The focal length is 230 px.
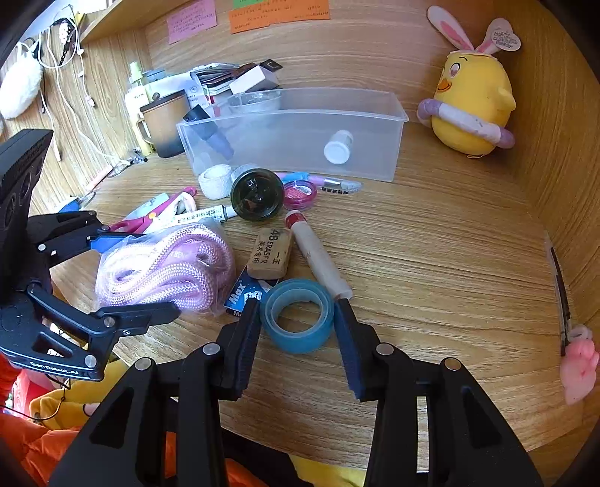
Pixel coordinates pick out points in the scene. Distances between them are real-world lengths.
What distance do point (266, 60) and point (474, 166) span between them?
0.432 m

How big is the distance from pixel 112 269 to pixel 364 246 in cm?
19.6

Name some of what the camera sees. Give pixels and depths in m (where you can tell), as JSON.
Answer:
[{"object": "tan rectangular eraser", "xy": [270, 253], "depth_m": 0.149}, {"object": "dark green glass bottle", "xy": [257, 194]}, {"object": "small white bottle", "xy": [337, 146], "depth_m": 0.212}, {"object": "translucent plastic bin", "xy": [375, 112]}, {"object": "yellow plush chick", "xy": [474, 102]}, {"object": "red cap", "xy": [295, 218], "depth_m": 0.176}]

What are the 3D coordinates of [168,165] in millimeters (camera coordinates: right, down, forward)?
(-215, -141, 334)

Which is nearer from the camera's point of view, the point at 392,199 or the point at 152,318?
the point at 152,318

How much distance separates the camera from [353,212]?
0.196 metres

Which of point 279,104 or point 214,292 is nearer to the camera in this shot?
point 214,292

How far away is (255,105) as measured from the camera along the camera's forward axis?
0.343m

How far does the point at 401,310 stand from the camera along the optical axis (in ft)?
0.424

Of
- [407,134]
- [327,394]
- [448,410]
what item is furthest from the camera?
[407,134]

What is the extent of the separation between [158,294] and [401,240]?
17.9 cm

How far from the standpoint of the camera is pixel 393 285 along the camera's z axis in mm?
142

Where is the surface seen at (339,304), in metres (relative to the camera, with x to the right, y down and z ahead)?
(0.022, 0.028, 0.110)

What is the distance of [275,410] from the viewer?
0.098 m

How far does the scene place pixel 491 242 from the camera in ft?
0.503

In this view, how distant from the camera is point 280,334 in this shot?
10.8cm

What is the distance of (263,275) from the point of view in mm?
143

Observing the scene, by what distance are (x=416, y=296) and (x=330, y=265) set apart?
6.2cm
